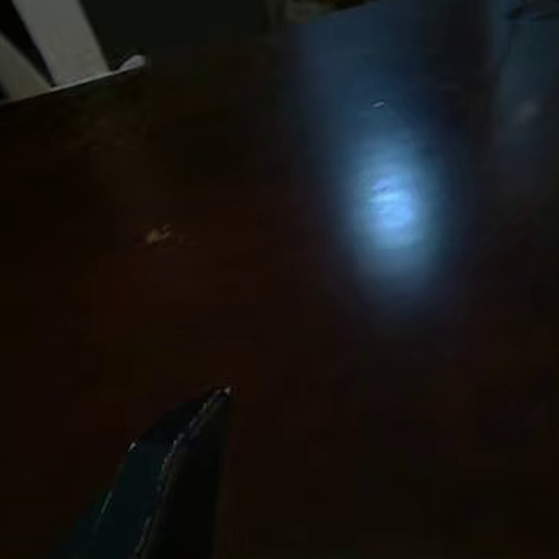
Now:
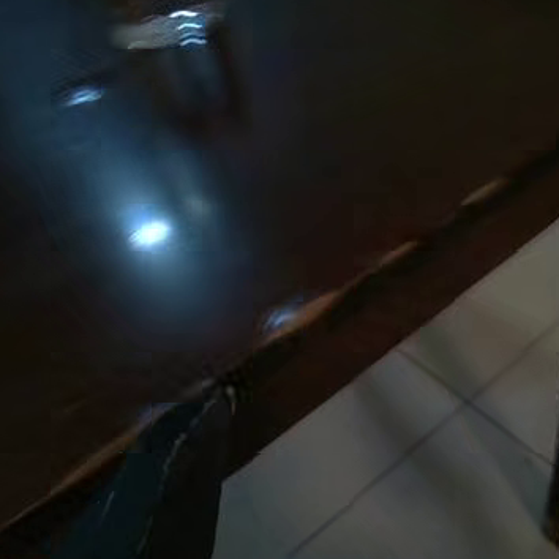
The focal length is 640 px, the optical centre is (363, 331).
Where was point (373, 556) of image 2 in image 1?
out of view
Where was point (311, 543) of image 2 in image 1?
out of view
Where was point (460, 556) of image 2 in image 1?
out of view
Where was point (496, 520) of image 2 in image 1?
out of view
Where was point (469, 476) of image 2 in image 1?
out of view
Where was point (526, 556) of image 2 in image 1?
out of view
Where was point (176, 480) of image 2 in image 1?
on the gripper
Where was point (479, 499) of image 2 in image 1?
out of view
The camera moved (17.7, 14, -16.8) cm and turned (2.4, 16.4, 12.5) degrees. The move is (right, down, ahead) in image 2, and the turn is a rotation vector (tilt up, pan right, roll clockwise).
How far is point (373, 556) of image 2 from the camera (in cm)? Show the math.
Same point in image 1: out of view, so can't triangulate
Depth by eye: about 84.5 cm
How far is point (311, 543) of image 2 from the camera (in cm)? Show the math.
Same point in image 1: out of view, so can't triangulate
Depth by eye: about 86.4 cm
